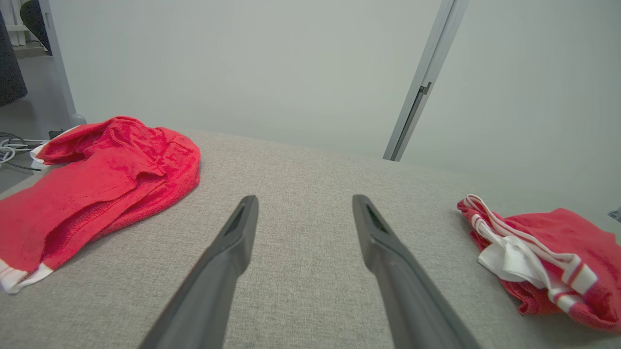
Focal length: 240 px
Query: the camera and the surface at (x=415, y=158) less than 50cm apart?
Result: no
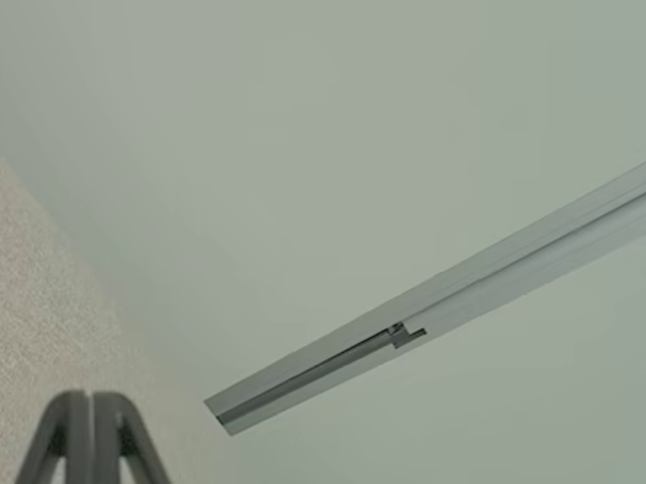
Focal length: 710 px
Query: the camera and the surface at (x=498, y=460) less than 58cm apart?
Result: no
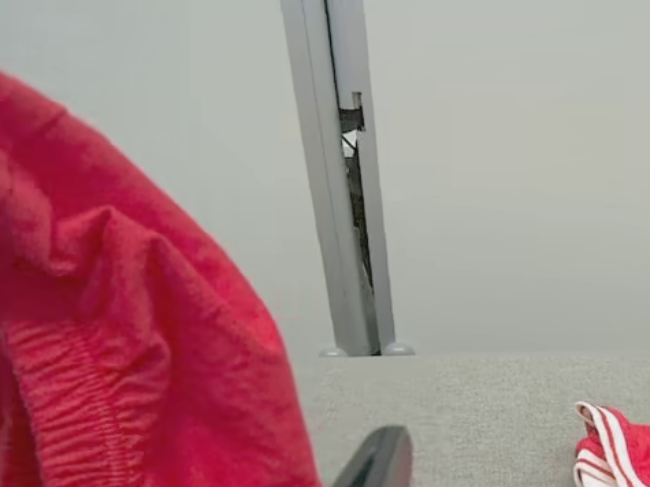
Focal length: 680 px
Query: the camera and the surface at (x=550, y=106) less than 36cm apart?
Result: no
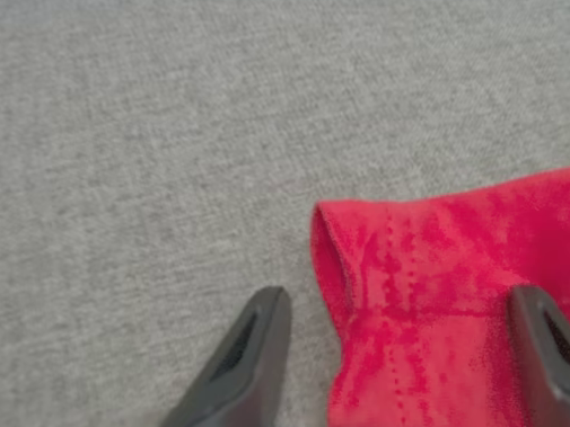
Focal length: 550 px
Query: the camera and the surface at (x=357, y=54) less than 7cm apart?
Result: no
